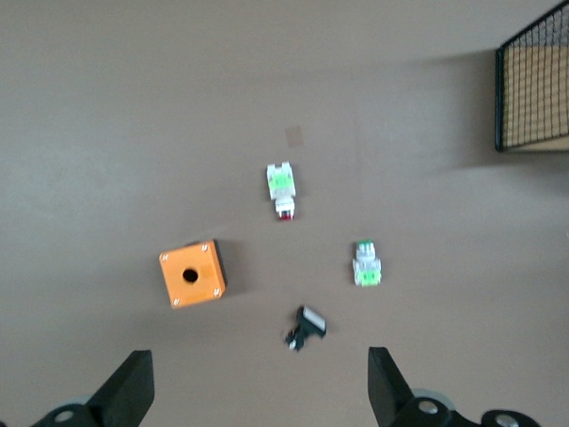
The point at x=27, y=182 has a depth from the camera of twenty-two inches.
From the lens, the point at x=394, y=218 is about twenty-two inches away.
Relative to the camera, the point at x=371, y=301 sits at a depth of twenty-two inches.
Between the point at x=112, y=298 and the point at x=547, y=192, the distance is twenty-seven inches.
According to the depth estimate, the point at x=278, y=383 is twenty-two inches from the camera.
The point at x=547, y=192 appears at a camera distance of twenty-two inches.
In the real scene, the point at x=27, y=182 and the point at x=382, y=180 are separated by twenty-one inches, point to point.
